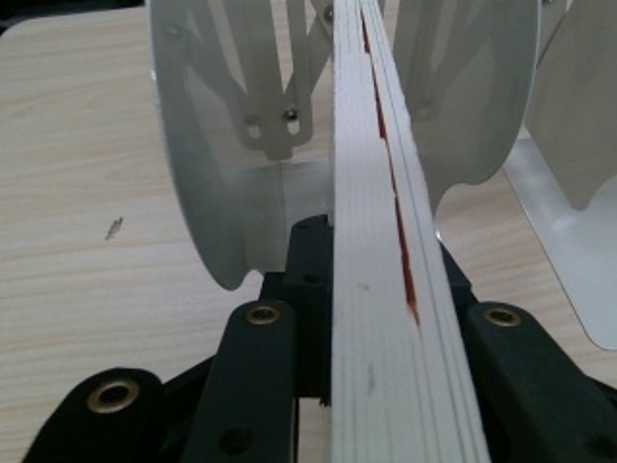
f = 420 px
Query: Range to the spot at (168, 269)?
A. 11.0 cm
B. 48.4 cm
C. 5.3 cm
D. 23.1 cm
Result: D
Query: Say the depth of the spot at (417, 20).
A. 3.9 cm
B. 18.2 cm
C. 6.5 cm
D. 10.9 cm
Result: B
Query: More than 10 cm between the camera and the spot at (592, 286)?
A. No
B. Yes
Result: B
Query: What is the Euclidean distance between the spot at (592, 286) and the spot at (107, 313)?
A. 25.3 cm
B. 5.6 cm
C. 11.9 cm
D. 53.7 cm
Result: A
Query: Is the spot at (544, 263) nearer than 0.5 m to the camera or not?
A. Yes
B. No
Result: A
